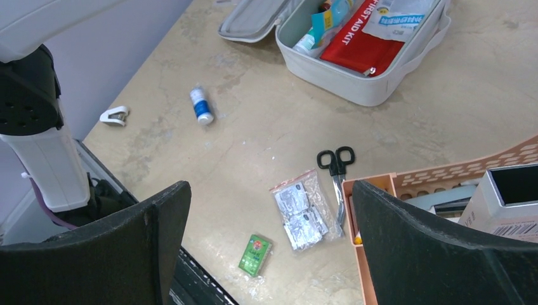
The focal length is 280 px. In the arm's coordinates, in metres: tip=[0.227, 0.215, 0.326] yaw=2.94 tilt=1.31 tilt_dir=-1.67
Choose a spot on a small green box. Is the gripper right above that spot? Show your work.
Small green box: at (258, 247)
Spot straight below the gripper: (341, 242)
Error right in the image: about -0.130 m
Error up in the image: about -0.006 m
Image right, in the arm's axes = (cos(yaw), sin(yaw)) = (cos(2.94), sin(2.94)) = (-0.980, 0.200)
Image up, in the arm's axes = (-sin(yaw), cos(yaw)) = (-0.200, -0.980)
Move = error right * image right + error up * image up = -0.130 * (-0.980, 0.200) + (-0.006) * (-0.200, -0.980) = (0.129, -0.020) m
Goal = tip + move = (0.227, 0.215) + (0.129, -0.020) = (0.356, 0.195) m
Distance to move = sqrt(0.129^2 + (-0.020)^2) = 0.131 m
Lined up (within 0.02 m)? 0.131 >= 0.02, so no
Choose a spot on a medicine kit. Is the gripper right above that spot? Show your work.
Medicine kit: at (367, 88)
Spot straight below the gripper: (341, 242)
Error right in the image: about 0.067 m
Error up in the image: about 0.221 m
Image right, in the arm's axes = (cos(yaw), sin(yaw)) = (cos(2.94), sin(2.94)) = (-0.980, 0.200)
Image up, in the arm's axes = (-sin(yaw), cos(yaw)) = (-0.200, -0.980)
Move = error right * image right + error up * image up = 0.067 * (-0.980, 0.200) + 0.221 * (-0.200, -0.980) = (-0.110, -0.203) m
Goal = tip + move = (0.227, 0.215) + (-0.110, -0.203) = (0.117, 0.012) m
Distance to move = sqrt((-0.110)^2 + (-0.203)^2) = 0.231 m
Lined up (within 0.02 m)? 0.231 >= 0.02, so no
